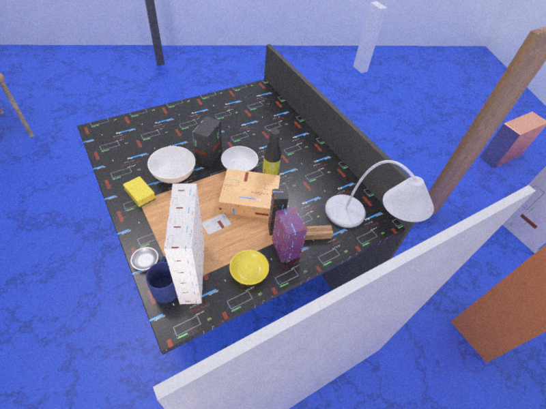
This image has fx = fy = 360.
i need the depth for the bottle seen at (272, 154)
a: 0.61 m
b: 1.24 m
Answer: b
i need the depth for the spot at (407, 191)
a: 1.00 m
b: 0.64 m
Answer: a
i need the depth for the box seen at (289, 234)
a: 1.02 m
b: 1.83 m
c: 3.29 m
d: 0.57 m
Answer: a
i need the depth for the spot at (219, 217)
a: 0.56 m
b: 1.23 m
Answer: b
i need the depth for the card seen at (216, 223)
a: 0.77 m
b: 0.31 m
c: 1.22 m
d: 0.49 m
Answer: c
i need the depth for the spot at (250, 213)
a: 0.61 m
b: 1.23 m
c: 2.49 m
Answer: b
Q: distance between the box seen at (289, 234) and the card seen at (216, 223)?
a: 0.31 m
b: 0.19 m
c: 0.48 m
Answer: a
